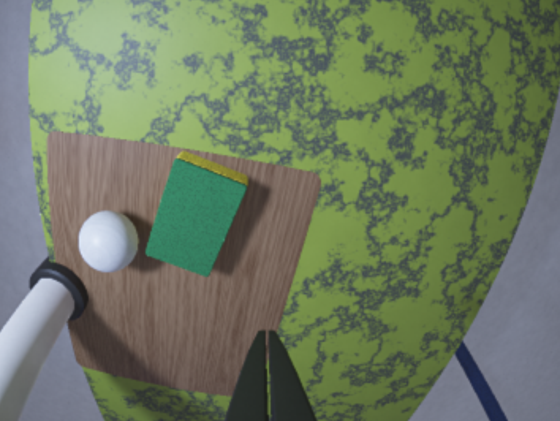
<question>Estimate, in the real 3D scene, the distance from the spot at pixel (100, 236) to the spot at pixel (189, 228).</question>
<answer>about 4 in</answer>
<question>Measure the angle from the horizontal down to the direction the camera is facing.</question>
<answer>about 66 deg</answer>
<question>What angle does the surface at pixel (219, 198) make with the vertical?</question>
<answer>about 90 deg</answer>
